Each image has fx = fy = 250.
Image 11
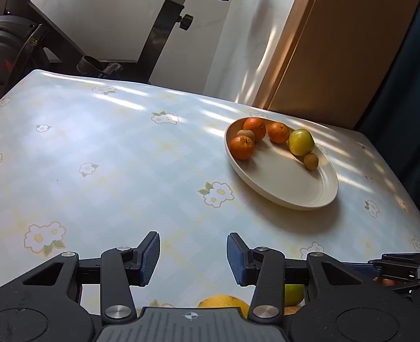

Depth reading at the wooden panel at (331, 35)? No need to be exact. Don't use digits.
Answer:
Forty-five centimetres.
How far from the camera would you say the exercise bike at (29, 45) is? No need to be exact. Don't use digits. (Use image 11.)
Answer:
Fifty-seven centimetres.
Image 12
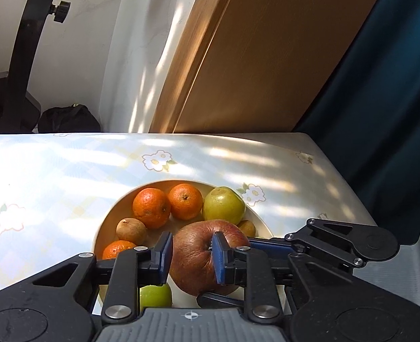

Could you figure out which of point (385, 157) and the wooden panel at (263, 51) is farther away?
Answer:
Point (385, 157).
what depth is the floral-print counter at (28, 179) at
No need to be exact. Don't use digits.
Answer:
Twenty-three centimetres.
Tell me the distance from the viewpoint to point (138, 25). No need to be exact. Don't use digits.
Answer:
Fifty-three centimetres.
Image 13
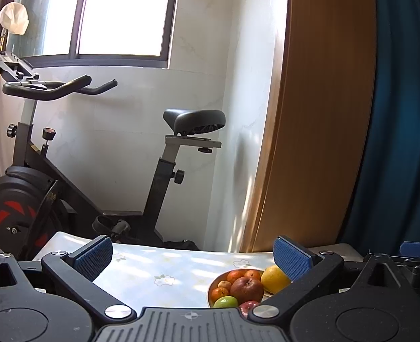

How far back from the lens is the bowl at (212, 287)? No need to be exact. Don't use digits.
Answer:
Forty-eight centimetres.
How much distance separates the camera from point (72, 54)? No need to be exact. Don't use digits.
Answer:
One hundred five centimetres.
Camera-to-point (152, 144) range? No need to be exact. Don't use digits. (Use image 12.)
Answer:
Thirty-five centimetres.
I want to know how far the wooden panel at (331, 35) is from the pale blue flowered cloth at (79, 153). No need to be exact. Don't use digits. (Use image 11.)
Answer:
Fifty-five centimetres.
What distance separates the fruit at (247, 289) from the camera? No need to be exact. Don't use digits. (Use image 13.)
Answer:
Forty-four centimetres.
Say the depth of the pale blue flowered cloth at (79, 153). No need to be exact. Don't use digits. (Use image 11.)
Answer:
Twenty-nine centimetres.
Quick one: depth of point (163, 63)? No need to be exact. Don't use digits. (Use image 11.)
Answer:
One hundred four centimetres.
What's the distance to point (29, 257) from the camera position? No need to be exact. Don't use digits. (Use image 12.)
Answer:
Eighteen centimetres.
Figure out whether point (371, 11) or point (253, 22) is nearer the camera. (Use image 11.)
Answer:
Point (371, 11).
